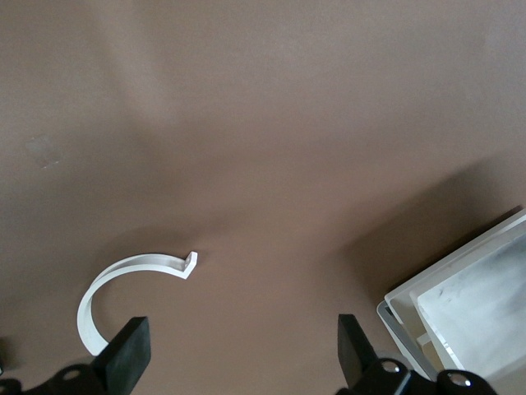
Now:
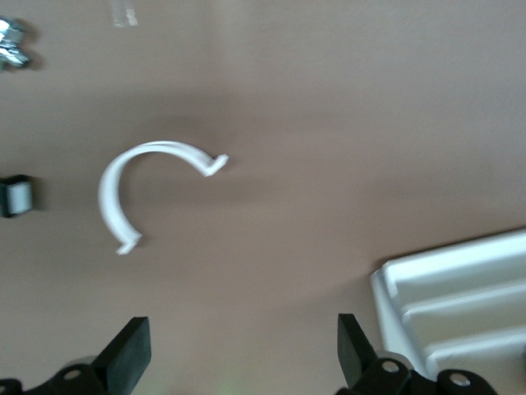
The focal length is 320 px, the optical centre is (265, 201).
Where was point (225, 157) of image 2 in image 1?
[196, 253]
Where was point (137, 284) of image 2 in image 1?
out of view
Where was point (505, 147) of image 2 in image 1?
[456, 154]
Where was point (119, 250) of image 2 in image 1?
hidden
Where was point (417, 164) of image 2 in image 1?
[382, 196]
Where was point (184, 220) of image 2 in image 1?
[174, 325]
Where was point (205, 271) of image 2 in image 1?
[213, 366]
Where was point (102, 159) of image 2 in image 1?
[69, 297]
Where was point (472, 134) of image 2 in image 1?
[423, 153]
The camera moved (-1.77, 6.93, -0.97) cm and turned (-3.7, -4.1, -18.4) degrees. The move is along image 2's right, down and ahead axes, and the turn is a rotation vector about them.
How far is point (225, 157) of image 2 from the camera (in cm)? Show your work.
In image 1: (196, 253)
Lens distortion: small
With the camera's turn undone = (196, 253) rotated by (3.7, 4.1, 18.4) degrees = (210, 211)
Disparity in y = 211 - 157 = 54 px
Pixels from centre = 211 - 201 = 10 px
Depth = (focal length * move down - pixels from centre * move ahead) / disparity = (320 * 6.93 - 10 * (-0.97)) / 54 = (2217.6 - (-9.7)) / 54 = 2227.3 / 54 = 41.2 cm
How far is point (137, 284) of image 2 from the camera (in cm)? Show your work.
In image 1: out of view, so can't triangulate
Estimated depth ~ 48.9 cm
